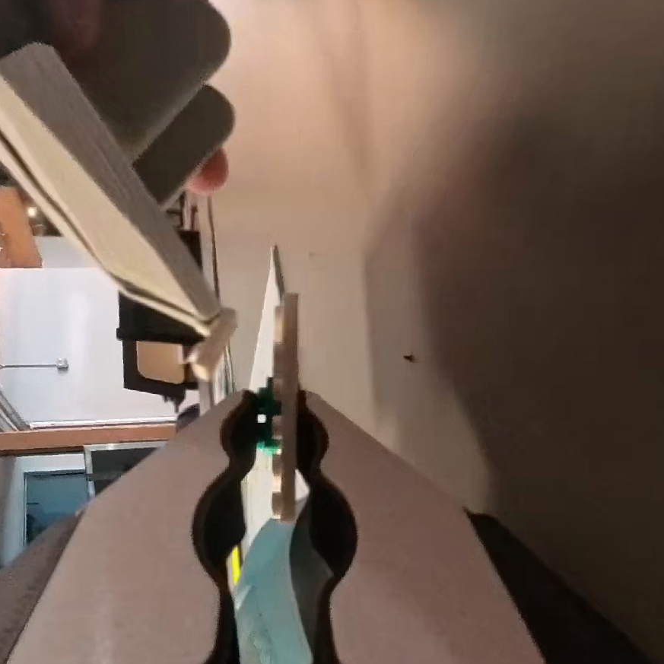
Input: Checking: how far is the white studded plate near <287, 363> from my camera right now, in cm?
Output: About 13.0 centimeters.
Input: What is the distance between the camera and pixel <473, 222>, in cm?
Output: That's 11.7 centimeters.
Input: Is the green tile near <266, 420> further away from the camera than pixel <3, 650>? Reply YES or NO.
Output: YES.
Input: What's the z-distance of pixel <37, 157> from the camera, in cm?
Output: About 13.8 centimeters from the camera.
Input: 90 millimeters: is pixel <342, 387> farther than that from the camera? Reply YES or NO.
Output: YES.
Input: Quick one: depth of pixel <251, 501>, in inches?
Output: It's about 14.6 inches away.
